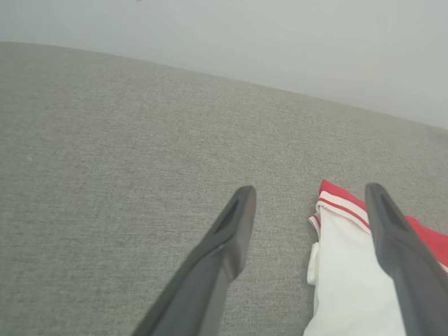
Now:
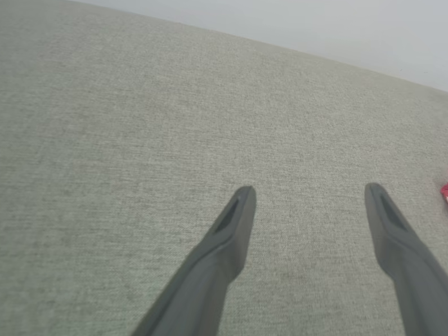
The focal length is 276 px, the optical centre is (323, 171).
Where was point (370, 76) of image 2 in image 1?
[375, 119]
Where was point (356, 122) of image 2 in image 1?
[364, 168]
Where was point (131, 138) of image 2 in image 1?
[172, 191]
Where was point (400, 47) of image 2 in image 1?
[401, 88]
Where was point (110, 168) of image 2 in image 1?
[156, 220]
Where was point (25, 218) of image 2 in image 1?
[87, 267]
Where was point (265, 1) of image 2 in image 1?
[278, 50]
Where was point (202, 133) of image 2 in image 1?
[231, 184]
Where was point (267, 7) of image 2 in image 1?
[280, 55]
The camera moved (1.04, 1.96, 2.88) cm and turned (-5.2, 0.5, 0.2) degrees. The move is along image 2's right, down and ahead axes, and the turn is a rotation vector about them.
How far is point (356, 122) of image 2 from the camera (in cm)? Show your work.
Same point in image 1: (364, 168)
Lens distortion: small
Without the rotation = (364, 168) rotated by (5.2, -0.5, -0.2) degrees = (362, 143)
Shift in y = 143 - 122 = 21 px
Pixels from centre = 143 - 171 = -28 px
Depth = (focal length * move down - pixels from centre * move ahead) / shift = (276 * 1.96 - (-28) * 2.88) / 21 = (540.96 - (-80.64)) / 21 = 621.6 / 21 = 29.6 cm
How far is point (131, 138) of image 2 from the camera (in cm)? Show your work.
Same point in image 1: (172, 191)
Lens distortion: small
Without the rotation = (172, 191) rotated by (5.2, -0.5, -0.2) degrees = (169, 166)
Shift in x = 169 - 131 = 38 px
Pixels from centre = 169 - 323 = -154 px
Depth = (focal length * move right - pixels from centre * move ahead) / shift = (276 * 1.04 - (-154) * 2.88) / 38 = (287.04 - (-443.52)) / 38 = 730.56 / 38 = 19.2 cm
